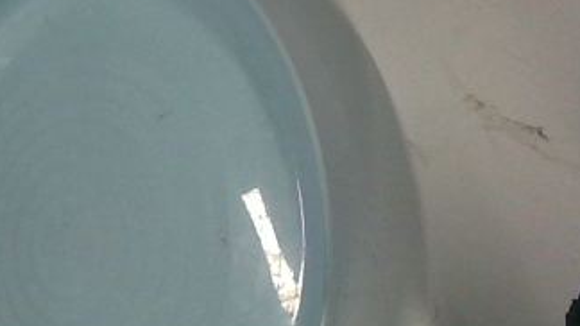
(1) how far ahead of the gripper tips is the blue tray at pixel (x=92, y=224) along its axis
Reply in plain English.
Solution: Looks like 87 millimetres.
(2) How far must I translate sideways so my jaws align with the blue tray at pixel (x=92, y=224)? Reply in plain English.
Solution: Approximately 43 millimetres left.
